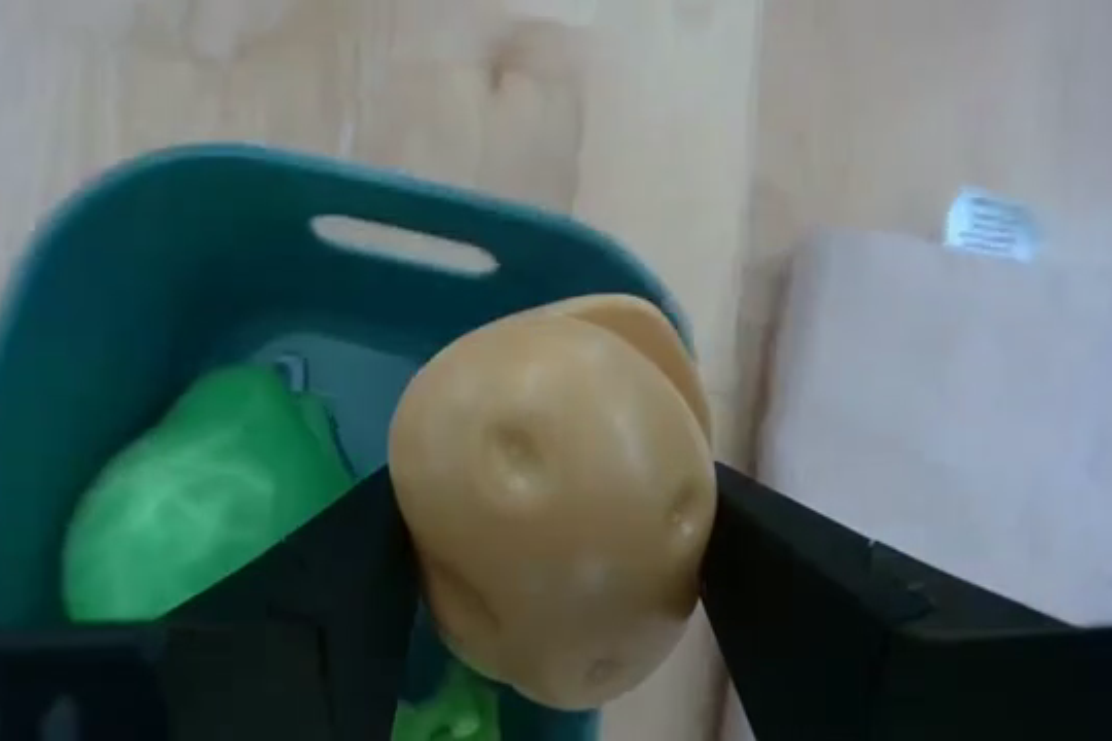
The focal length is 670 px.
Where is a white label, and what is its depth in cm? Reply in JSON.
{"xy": [993, 227], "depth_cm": 17.1}
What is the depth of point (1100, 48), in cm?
18.9
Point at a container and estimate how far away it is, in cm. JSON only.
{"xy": [182, 276], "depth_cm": 12.2}
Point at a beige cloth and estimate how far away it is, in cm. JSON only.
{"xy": [960, 425], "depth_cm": 15.1}
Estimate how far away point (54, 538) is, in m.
0.108
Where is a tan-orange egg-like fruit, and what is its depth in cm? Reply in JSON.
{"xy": [552, 474], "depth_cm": 7.6}
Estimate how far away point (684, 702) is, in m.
0.146
